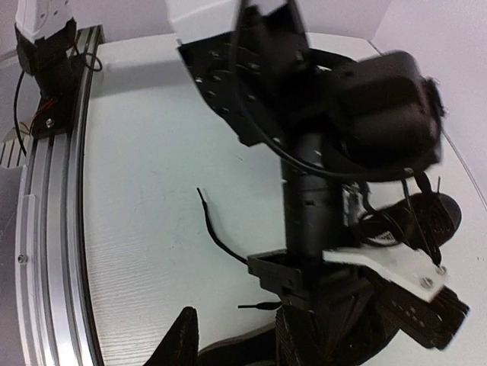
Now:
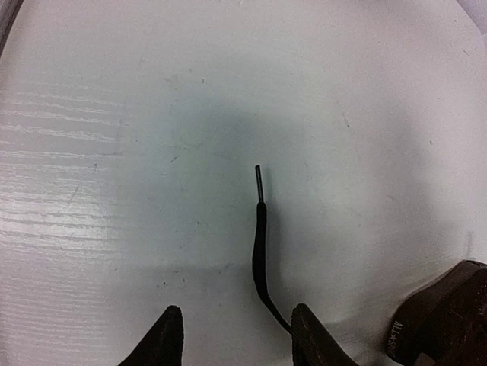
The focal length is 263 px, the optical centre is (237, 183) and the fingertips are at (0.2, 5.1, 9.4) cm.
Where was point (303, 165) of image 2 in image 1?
[221, 183]
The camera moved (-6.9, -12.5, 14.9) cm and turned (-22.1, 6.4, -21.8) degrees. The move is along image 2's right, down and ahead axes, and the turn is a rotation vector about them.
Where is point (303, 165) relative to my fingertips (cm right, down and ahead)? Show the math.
Match in image 1: (221, 183)
Lens distortion: small
With the camera's turn undone = (221, 183) rotated by (22.1, -6.4, 21.8) degrees = (211, 65)
Disparity in y = 65 − 165 = -100 px
Pixels from centre = 65 − 183 = -118 px
Depth = (focal length × move down − pixels from centre × move ahead) / disparity = (263 × (-12.5) − (-118) × 14.9) / (-100) = (-3287.5 − (-1758.2)) / (-100) = -1529.3 / (-100) = 15.3 cm
Right of the camera = (x − centre x) × depth / focal length = (303 − 237) × 15.3 / 263 = 3.8 cm
Down from the camera = (y − centre y) × depth / focal length = (165 − 183) × 15.3 / 263 = -1.0 cm
Offset = (right, down, depth) − fingertips = (3.8, -1.0, 15.3) − (0.2, 5.1, 9.4) = (3.6, -6.1, 5.9) cm
Between the fingers? no
